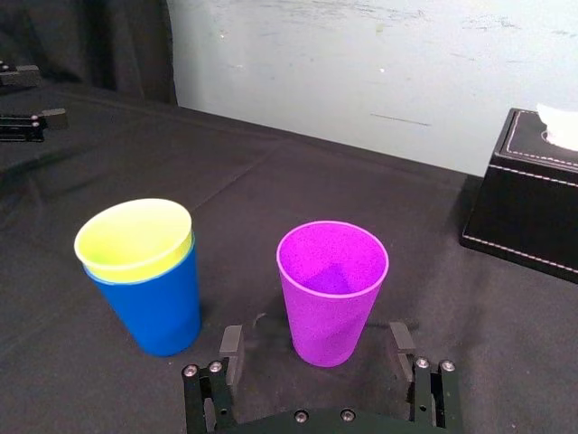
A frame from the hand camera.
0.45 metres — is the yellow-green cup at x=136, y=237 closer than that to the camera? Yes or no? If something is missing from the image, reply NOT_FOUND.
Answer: yes
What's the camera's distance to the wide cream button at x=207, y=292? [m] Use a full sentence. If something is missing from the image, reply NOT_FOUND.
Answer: NOT_FOUND
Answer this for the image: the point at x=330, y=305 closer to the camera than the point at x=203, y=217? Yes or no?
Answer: yes
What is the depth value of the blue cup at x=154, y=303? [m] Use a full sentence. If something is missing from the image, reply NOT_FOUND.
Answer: The image puts the blue cup at x=154, y=303 at a depth of 0.200 metres.
